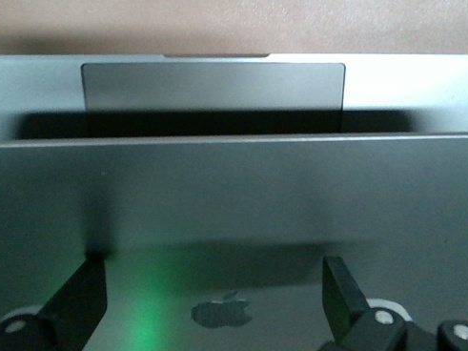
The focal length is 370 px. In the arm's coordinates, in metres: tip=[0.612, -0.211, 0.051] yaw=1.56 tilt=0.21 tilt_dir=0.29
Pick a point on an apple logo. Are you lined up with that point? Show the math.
Apple logo: at (223, 312)
Going straight down, the gripper lands at: (216, 265)
Error right in the image ≈ 0.003 m
Error up in the image ≈ -0.024 m
Image right, in the arm's axes = (cos(yaw), sin(yaw)) = (cos(1.56), sin(1.56)) = (0.011, 1.000)
Image up, in the arm's axes = (-sin(yaw), cos(yaw)) = (-1.000, 0.011)
Move = error right × image right + error up × image up = 0.003 × (0.011, 1.000) + (-0.024) × (-1.000, 0.011) = (0.024, 0.003) m
Target = tip + move = (0.612, -0.211) + (0.024, 0.003) = (0.636, -0.208) m
Distance to move = √(0.024² + 0.003²) = 0.024 m
Lined up (within 0.02 m)? 0.024 ≥ 0.02, so no
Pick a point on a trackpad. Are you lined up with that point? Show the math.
Trackpad: at (213, 84)
Going straight down, the gripper lands at: (216, 265)
Error right in the image ≈ 0.002 m
Error up in the image ≈ 0.073 m
Image right, in the arm's axes = (cos(yaw), sin(yaw)) = (cos(1.56), sin(1.56)) = (0.011, 1.000)
Image up, in the arm's axes = (-sin(yaw), cos(yaw)) = (-1.000, 0.011)
Move = error right × image right + error up × image up = 0.002 × (0.011, 1.000) + 0.073 × (-1.000, 0.011) = (-0.073, 0.003) m
Target = tip + move = (0.612, -0.211) + (-0.073, 0.003) = (0.539, -0.208) m
Distance to move = √((-0.073)² + 0.003²) = 0.073 m
Lined up (within 0.02 m)? 0.073 ≥ 0.02, so no
